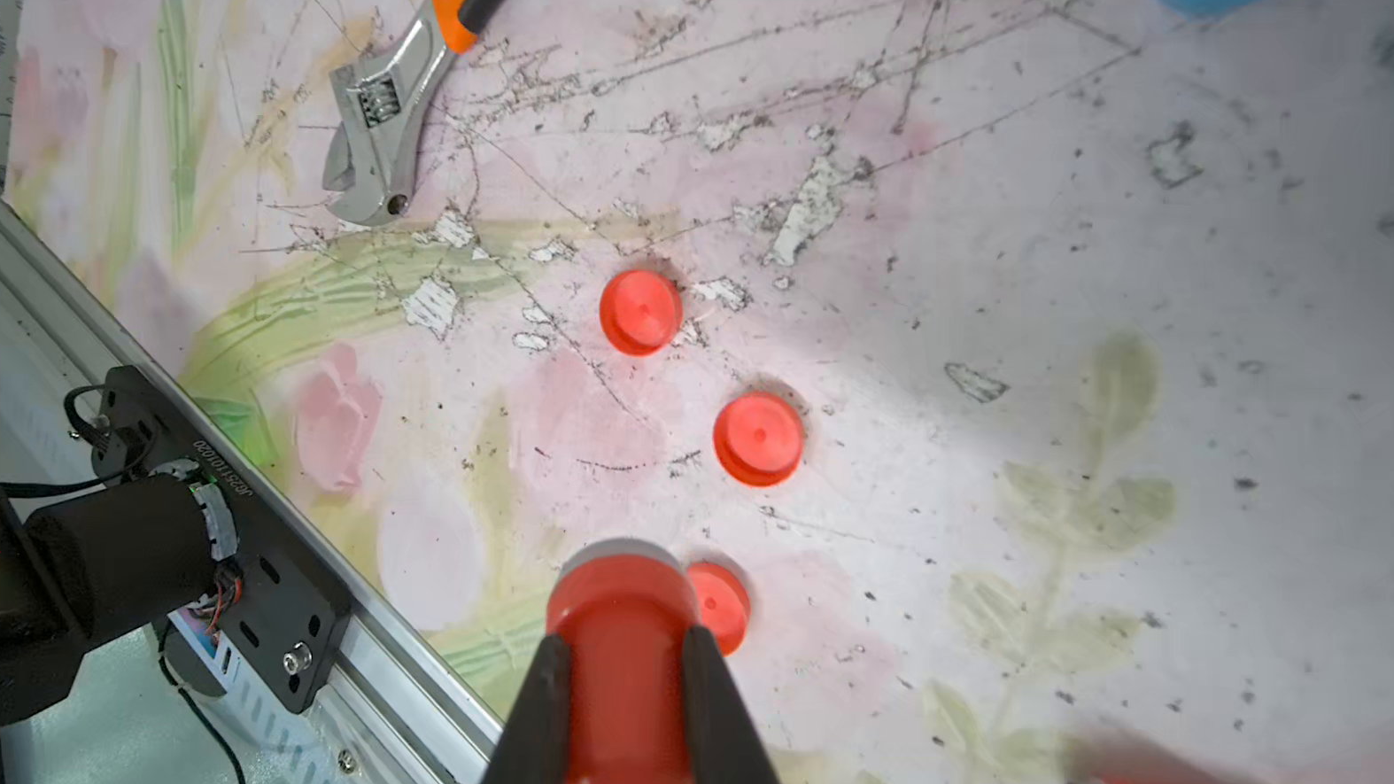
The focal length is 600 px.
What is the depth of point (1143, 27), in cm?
13.5
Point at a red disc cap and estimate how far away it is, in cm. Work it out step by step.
Position in the image: (638, 299)
Opposite edges: (600, 312), (682, 312)
Span in pixels = 682 - 600 = 82 px
True span ~ 2.8 cm
Distance from the camera = focal length * true span / span in pixels = 600 * 2.8 / 82 = 20.5 cm
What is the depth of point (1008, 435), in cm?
15.5
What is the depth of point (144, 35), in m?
0.30
